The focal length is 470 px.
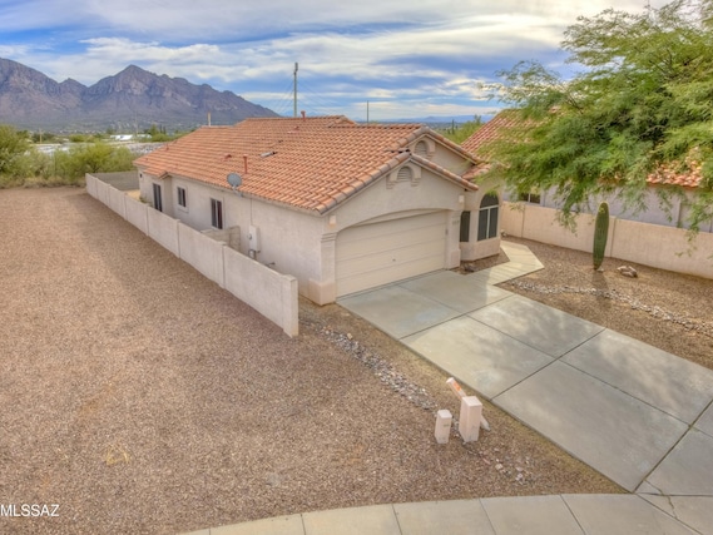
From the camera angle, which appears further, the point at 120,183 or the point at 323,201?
the point at 120,183

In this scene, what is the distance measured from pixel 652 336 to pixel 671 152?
15.0 feet

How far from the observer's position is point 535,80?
1152 centimetres

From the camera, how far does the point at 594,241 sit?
1572 centimetres

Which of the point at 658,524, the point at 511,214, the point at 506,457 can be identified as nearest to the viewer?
the point at 658,524

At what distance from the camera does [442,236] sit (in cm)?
1523

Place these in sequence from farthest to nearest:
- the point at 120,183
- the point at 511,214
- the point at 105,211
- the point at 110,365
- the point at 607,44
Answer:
the point at 120,183 → the point at 105,211 → the point at 511,214 → the point at 607,44 → the point at 110,365

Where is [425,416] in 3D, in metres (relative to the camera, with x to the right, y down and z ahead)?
(1.13, 2.45, 7.67)

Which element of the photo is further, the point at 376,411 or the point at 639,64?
the point at 639,64

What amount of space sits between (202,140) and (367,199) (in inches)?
580

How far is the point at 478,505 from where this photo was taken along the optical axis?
19.3ft

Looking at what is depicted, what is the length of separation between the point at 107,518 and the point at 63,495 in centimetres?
79

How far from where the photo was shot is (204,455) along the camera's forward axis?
6572 millimetres

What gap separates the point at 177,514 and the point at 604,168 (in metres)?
9.07

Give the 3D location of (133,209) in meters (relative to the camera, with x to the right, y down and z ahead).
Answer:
(-10.03, -2.59, 20.78)

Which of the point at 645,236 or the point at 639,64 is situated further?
the point at 645,236

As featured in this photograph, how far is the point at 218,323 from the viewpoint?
35.8ft

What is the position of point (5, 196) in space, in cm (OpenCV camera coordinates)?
(-2178, -444, 2859)

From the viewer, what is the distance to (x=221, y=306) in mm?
11911

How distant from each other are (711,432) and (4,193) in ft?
120

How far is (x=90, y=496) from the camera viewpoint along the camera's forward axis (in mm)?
5792

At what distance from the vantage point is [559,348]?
10.1 m

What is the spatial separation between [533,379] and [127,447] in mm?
7070
